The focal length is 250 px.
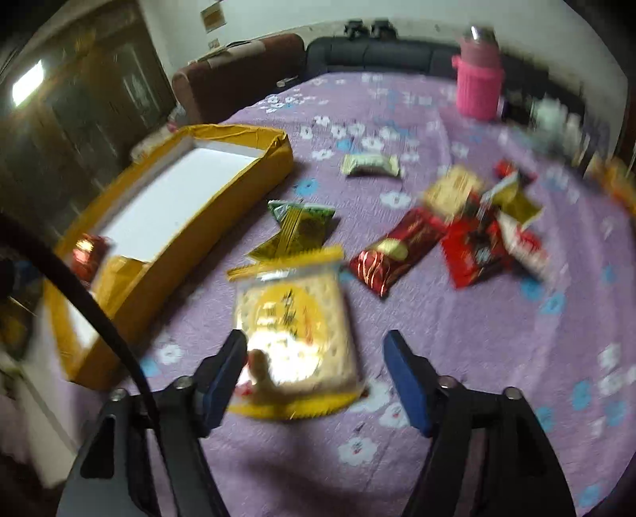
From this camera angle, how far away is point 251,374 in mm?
120

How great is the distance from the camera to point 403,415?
0.110 meters

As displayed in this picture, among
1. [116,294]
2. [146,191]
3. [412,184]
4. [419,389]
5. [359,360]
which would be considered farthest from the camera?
[146,191]

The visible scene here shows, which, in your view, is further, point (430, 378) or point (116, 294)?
point (116, 294)

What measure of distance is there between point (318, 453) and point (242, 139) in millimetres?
325

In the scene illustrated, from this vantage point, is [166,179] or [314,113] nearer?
[166,179]

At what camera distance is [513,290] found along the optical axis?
0.441 ft

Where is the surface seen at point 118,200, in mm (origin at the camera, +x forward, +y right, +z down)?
(262, -289, -101)

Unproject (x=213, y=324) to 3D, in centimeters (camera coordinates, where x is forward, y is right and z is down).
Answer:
(16.0, -7.2, 3.9)

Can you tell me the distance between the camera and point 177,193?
0.861ft

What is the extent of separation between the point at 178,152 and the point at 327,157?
9.73 inches

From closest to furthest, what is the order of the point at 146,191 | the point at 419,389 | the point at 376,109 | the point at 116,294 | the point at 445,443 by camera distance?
1. the point at 445,443
2. the point at 419,389
3. the point at 116,294
4. the point at 146,191
5. the point at 376,109

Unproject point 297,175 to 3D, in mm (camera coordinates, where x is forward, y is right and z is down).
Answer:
(244, -18, -98)

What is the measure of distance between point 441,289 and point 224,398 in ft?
0.465

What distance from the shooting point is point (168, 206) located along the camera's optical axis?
0.250 meters

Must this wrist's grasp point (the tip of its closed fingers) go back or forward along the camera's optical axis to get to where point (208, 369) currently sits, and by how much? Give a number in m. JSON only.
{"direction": "back", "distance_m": 0.049}

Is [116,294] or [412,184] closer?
[116,294]

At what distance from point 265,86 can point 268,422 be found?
65.18 inches

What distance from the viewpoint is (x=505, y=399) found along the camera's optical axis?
6.0cm

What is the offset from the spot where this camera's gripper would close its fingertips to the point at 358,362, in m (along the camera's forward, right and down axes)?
(0.003, 0.023, 0.017)

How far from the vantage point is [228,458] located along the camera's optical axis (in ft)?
0.344

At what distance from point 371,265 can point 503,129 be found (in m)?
0.368

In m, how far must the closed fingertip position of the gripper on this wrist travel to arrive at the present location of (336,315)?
0.015

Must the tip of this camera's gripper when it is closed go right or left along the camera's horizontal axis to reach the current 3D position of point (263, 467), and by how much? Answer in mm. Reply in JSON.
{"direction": "left", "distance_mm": 30}

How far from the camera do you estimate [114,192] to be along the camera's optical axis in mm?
251

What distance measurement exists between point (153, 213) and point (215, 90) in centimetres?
118.7

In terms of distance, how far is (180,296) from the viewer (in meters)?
0.178
